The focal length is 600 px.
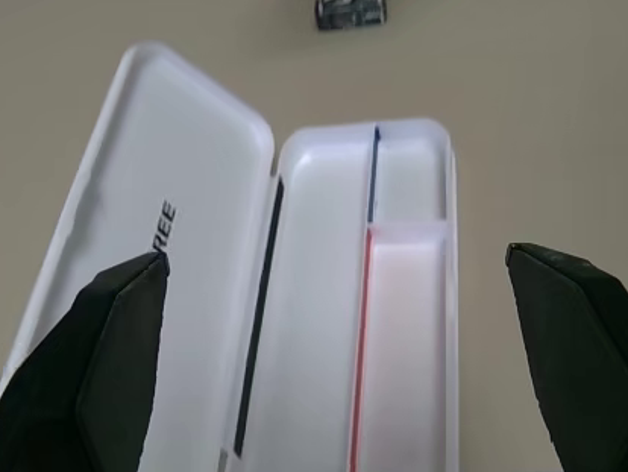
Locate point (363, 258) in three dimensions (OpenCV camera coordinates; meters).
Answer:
(0.022, 0.010, 0.271)

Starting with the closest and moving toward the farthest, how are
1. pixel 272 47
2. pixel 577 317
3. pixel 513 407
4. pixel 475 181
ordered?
pixel 577 317, pixel 513 407, pixel 475 181, pixel 272 47

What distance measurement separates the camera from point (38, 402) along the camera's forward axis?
76mm

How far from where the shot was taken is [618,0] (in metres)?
0.343

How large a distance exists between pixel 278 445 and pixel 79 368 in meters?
0.165

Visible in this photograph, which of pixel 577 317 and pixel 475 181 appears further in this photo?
pixel 475 181

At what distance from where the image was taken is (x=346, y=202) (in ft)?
0.961

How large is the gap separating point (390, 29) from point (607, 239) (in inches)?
7.11

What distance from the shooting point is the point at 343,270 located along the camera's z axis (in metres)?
0.272

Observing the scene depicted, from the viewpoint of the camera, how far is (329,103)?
340 millimetres

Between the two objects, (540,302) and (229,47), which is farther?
(229,47)

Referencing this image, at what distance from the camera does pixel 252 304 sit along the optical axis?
0.868 ft

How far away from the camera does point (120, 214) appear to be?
0.769 feet

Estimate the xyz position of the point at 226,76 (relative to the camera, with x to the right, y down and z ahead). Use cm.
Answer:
(-5.3, -9.7, 36.8)

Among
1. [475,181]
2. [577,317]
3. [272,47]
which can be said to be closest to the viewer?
[577,317]

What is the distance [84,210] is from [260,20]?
0.727ft

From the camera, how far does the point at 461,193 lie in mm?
291

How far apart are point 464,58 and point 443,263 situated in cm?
13.7

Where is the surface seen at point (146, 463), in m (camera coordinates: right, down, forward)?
(-0.059, 0.081, 0.208)

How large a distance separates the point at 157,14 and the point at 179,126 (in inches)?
7.32

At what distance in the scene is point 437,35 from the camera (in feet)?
1.165

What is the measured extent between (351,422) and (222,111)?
15.8 centimetres

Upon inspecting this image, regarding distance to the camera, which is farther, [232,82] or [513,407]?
[232,82]
